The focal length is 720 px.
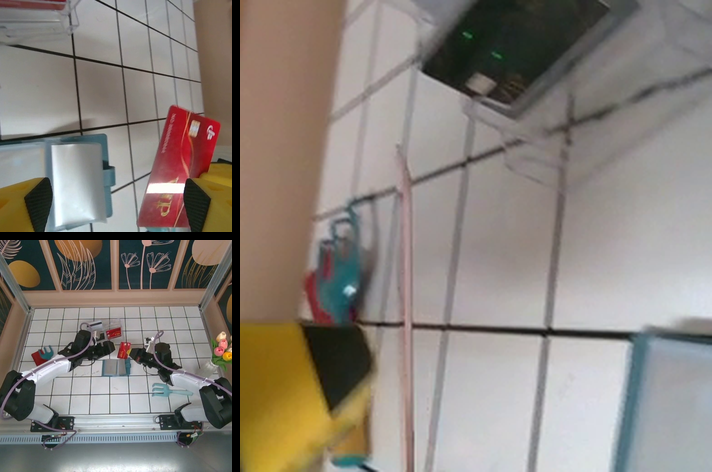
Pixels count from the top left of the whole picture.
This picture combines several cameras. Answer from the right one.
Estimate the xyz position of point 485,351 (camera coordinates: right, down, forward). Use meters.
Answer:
(0.005, 0.061, 0.377)

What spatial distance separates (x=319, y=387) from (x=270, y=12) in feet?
2.159

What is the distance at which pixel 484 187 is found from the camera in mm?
412

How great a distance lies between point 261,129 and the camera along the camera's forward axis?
2.453 ft

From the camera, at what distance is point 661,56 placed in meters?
0.302

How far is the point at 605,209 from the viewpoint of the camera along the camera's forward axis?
31.6 cm

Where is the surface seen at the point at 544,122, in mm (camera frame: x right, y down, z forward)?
(33, -56, 368)

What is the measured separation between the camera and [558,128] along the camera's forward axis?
35.6 cm

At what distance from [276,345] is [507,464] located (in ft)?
0.556

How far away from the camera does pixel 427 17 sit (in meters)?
0.336

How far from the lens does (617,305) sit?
0.976 ft

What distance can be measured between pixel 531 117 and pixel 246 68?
0.473m

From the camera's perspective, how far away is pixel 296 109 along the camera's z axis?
76.8cm

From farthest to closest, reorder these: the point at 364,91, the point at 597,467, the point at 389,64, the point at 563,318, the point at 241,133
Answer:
the point at 241,133 > the point at 364,91 > the point at 389,64 > the point at 563,318 > the point at 597,467

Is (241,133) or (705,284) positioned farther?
(241,133)

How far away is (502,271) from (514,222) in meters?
0.026

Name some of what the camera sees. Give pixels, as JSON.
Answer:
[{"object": "red credit card", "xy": [411, 328]}]

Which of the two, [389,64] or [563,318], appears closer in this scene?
[563,318]
